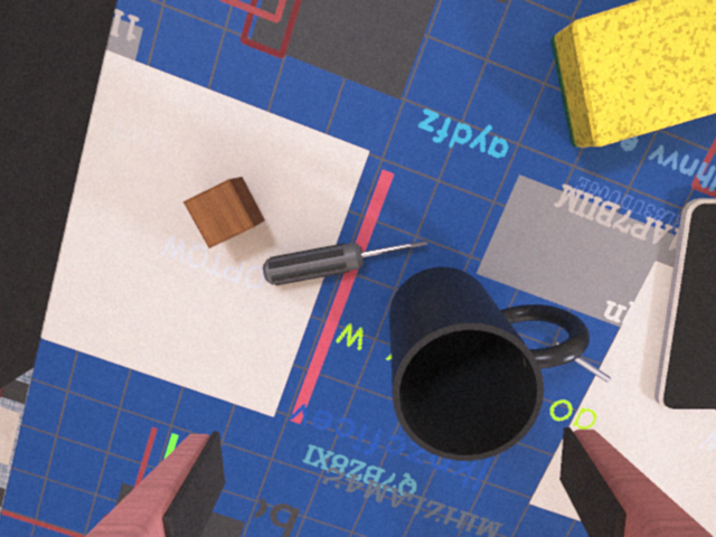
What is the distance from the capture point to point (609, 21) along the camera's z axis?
9.71 inches

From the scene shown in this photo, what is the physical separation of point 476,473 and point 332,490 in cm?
10.4

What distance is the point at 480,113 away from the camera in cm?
29.4

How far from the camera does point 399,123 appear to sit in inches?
11.73

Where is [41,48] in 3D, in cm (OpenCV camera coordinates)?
(-45.4, -31.6, 72.8)

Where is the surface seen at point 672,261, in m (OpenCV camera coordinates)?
(0.201, -0.005, 0.309)

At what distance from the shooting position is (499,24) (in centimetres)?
28.2

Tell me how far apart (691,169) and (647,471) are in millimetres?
211

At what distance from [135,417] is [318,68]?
26.6 cm

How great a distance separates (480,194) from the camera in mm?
305

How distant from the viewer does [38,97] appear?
0.758 m

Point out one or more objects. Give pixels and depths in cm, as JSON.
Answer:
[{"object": "hex key", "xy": [590, 367], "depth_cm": 32.4}, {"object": "mug", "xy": [469, 369], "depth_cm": 30.7}, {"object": "block", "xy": [224, 210], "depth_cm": 28.5}, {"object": "sponge", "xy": [665, 65], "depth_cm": 25.0}, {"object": "screwdriver", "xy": [321, 262], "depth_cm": 30.2}]

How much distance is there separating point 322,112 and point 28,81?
645mm

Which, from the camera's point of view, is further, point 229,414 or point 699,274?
point 229,414

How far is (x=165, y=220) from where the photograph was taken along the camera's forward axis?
1.047ft

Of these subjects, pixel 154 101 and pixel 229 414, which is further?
pixel 229 414

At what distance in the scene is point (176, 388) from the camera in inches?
13.63

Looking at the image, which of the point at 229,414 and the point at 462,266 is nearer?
the point at 462,266
